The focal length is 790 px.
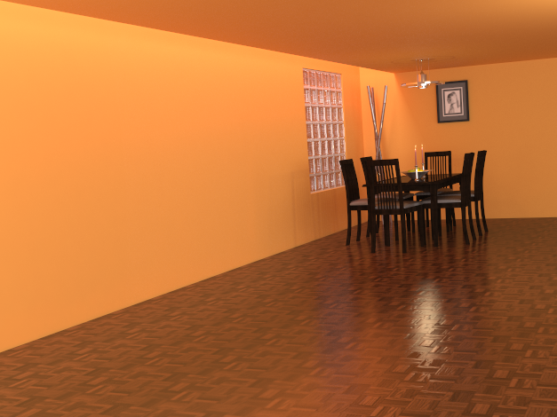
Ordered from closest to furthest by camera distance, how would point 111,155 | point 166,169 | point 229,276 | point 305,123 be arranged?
point 111,155 → point 166,169 → point 229,276 → point 305,123

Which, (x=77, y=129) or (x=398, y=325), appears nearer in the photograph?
(x=398, y=325)

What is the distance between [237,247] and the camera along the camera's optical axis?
648 cm

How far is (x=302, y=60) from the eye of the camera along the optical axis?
7.76 meters

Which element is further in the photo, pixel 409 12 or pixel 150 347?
pixel 409 12

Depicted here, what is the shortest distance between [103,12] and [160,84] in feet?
4.66

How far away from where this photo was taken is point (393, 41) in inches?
237

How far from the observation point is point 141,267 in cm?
528

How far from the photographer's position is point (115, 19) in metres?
4.36

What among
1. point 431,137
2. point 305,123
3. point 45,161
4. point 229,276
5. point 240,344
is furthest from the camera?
point 431,137

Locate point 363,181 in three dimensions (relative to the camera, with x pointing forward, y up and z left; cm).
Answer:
(929, 32, -101)

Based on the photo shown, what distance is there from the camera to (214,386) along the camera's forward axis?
10.8 feet

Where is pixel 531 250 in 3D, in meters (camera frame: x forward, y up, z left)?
(6.25, -0.34, -2.04)

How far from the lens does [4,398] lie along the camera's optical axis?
334 centimetres

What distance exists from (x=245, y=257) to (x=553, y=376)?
3800mm

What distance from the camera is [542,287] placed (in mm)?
4769

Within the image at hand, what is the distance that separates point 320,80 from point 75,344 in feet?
15.6

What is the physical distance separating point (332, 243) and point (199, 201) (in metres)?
1.99

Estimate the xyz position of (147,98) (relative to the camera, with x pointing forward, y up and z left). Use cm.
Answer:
(540, 74, 88)

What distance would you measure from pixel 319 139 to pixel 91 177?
3.69m

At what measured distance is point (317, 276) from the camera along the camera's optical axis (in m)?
5.77

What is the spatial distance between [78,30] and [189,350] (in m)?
2.12

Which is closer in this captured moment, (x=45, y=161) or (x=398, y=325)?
(x=398, y=325)
